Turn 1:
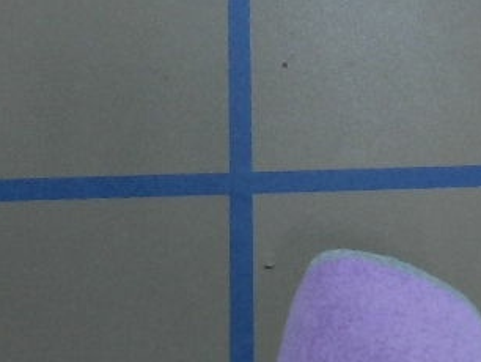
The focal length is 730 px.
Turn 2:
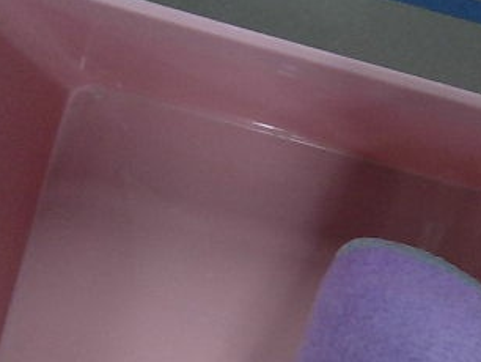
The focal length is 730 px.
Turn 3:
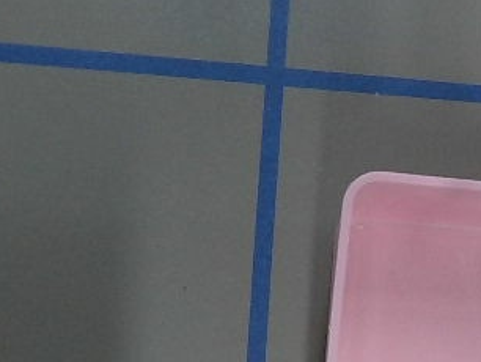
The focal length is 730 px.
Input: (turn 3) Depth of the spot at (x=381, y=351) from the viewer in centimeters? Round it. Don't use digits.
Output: Thirty-eight centimetres.
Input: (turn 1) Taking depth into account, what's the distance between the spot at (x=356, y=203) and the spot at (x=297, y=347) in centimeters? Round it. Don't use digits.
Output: Nine centimetres.
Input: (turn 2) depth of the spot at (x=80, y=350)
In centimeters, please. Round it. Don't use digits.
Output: Thirty-one centimetres.
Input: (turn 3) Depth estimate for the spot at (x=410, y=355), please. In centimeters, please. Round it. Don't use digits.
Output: Thirty-eight centimetres.
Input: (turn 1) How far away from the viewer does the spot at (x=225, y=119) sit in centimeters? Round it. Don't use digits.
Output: Thirty-three centimetres.
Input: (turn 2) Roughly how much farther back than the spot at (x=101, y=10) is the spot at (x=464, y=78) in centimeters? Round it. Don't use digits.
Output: Nine centimetres.
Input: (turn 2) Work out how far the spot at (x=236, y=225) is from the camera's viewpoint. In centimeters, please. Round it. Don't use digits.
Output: Thirty-one centimetres.
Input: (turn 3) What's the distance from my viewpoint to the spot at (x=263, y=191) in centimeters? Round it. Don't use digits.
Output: Forty centimetres.
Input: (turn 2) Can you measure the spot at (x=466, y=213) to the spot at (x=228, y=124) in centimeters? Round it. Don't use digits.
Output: Eleven centimetres.
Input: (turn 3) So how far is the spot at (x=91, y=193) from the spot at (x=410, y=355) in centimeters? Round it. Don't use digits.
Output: Nineteen centimetres.
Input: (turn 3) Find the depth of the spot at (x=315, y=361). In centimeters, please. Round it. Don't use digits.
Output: Thirty-eight centimetres.
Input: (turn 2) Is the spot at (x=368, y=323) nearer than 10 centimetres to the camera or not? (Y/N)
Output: N.
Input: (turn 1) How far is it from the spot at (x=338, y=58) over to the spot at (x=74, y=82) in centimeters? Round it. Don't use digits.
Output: Twelve centimetres.
